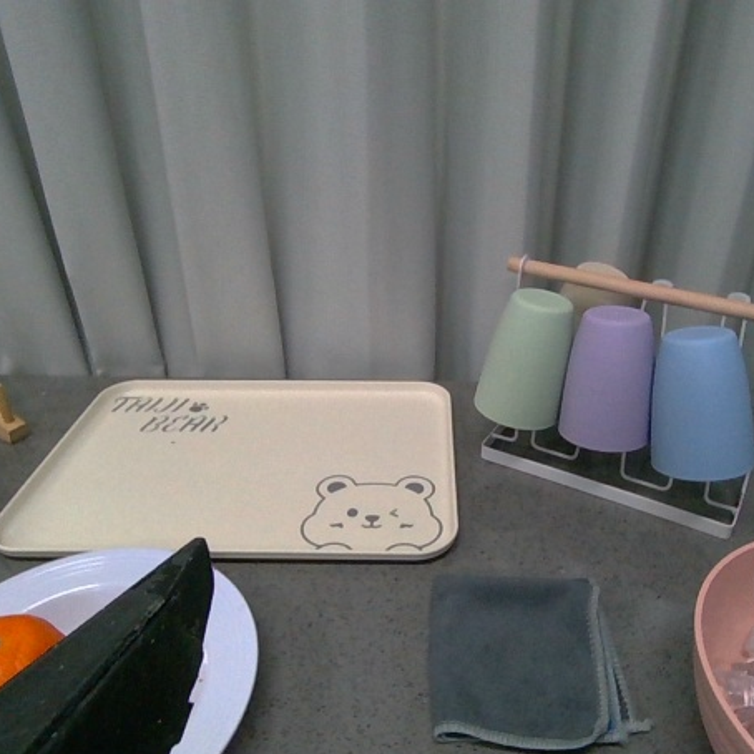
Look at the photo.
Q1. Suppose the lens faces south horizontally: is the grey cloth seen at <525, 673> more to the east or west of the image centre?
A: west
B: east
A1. A

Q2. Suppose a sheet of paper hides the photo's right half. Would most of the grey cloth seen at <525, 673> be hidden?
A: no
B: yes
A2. B

